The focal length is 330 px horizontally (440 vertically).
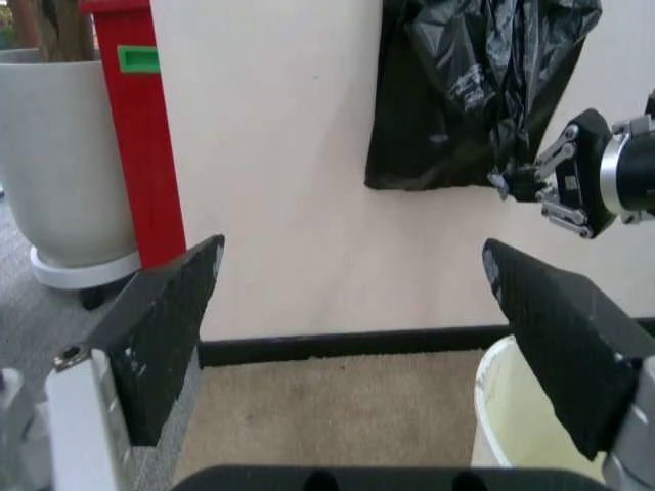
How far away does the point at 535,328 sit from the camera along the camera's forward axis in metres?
0.100

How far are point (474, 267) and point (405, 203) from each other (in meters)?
0.218

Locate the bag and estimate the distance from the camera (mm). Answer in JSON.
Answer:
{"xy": [471, 82], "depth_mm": 454}

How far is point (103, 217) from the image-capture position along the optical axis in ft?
2.841

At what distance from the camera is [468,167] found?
64.9cm

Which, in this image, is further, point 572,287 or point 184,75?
point 184,75

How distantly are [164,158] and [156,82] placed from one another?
123 mm

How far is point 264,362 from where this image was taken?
0.813 meters

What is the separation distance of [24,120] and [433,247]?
0.947 m

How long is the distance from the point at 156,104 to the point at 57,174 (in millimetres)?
298

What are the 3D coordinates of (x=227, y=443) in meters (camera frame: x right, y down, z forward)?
(-0.199, 0.299, 0.668)

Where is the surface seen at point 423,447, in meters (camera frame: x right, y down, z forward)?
(0.196, 0.304, 0.665)

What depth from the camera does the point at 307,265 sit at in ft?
2.428

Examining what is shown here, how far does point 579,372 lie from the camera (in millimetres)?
85

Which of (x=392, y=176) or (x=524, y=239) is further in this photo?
(x=524, y=239)

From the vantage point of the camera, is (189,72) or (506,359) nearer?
(506,359)

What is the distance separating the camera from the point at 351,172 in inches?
26.48

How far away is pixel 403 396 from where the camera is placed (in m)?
0.751
